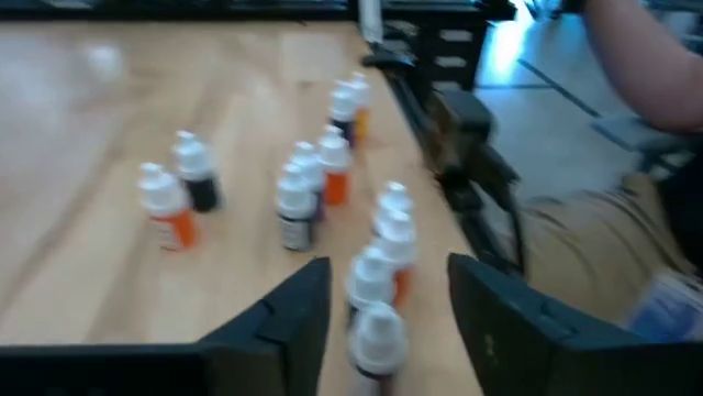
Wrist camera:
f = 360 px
(1) Along the camera's left-right direction, which way would the white cap at (165,201) have to move to get farther from the black-labelled food coloring bottle at (297,197): left or right? Format: JSON
Solution: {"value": "left"}
(2) Between the white cap at (165,201) and the image centre, which has the larger pixel x-coordinate, the object or the centre? Format: JSON
Solution: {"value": "the centre"}
